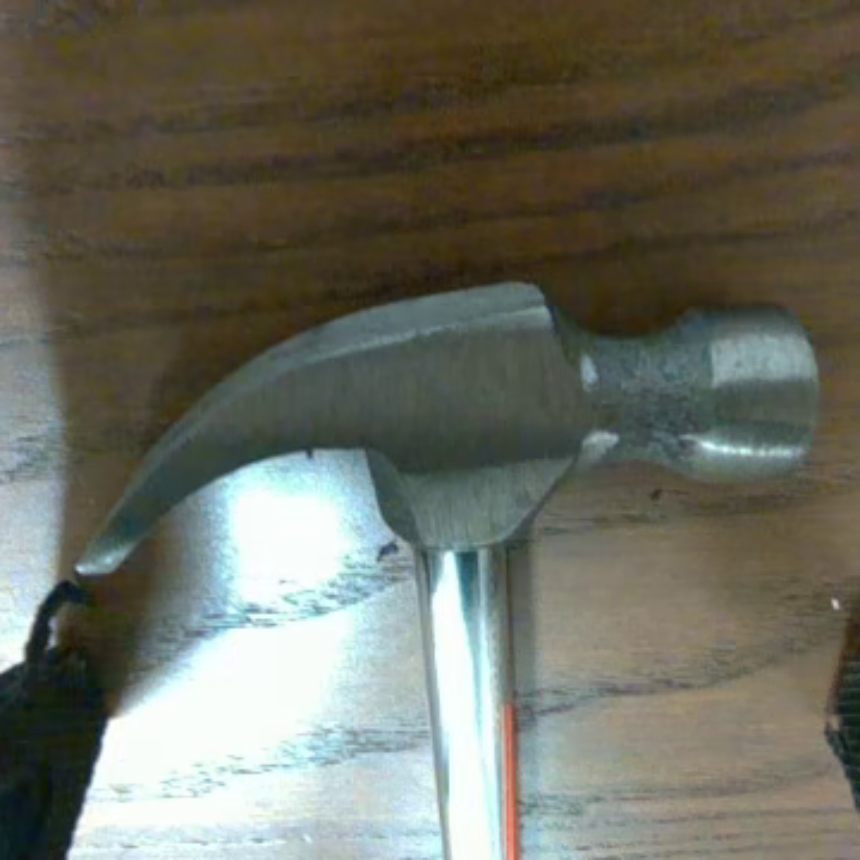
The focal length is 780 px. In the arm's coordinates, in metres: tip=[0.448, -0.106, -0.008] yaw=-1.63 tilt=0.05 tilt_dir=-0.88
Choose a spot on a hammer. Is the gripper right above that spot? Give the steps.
Hammer: pixel (486, 402)
Where the gripper would land: (459, 711)
Error right in the picture ≈ 0.002 m
Error up in the picture ≈ 0.045 m
Picture right, in the arm's axes = (cos(yaw), sin(yaw)) = (cos(-1.63), sin(-1.63)) = (-0.059, -0.998)
Picture up, in the arm's axes = (-sin(yaw), cos(yaw)) = (0.998, -0.059)
Move = error right × picture right + error up × picture up = 0.002 × (-0.059, -0.998) + 0.045 × (0.998, -0.059) = (0.045, -0.005) m
Goal = tip + move = (0.448, -0.106) + (0.045, -0.005) = (0.493, -0.111) m
Length of the move = √(0.045² + (-0.005)²) = 0.045 m
Lined up (within 0.02 m)? 0.045 ≥ 0.02, so no
